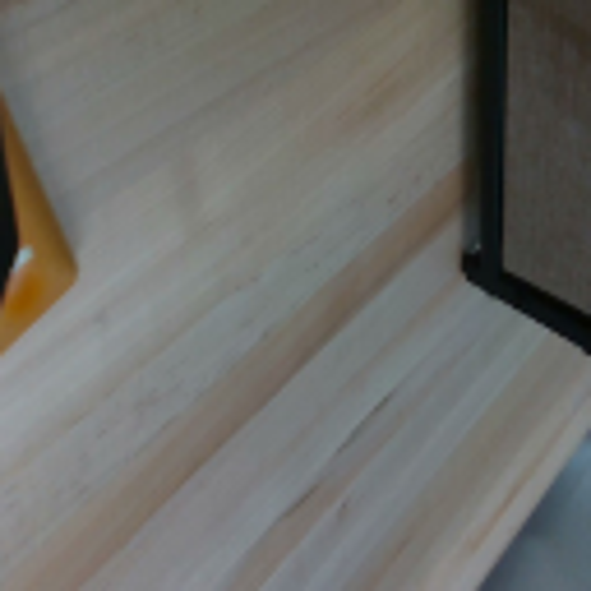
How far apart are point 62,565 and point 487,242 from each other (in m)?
0.33

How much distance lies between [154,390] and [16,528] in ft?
0.28

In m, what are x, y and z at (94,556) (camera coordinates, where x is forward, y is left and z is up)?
(0.323, 0.113, -0.110)

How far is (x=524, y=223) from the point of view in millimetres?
411

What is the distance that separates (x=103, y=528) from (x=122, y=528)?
0.01 metres

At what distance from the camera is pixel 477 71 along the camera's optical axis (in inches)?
16.62

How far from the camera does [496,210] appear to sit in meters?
0.42

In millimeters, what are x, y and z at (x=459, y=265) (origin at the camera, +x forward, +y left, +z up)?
(471, -134, 18)

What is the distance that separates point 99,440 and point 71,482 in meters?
0.02

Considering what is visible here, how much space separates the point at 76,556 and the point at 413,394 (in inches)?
10.90

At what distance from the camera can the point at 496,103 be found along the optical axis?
39.0 cm

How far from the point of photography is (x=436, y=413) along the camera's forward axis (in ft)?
1.67

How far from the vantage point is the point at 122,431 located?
12.36 inches

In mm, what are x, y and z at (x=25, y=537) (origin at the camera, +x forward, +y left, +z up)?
(294, 139, -93)

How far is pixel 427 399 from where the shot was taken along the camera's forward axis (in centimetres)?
49.4

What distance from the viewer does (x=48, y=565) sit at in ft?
1.01

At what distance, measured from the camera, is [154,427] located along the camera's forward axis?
12.85 inches
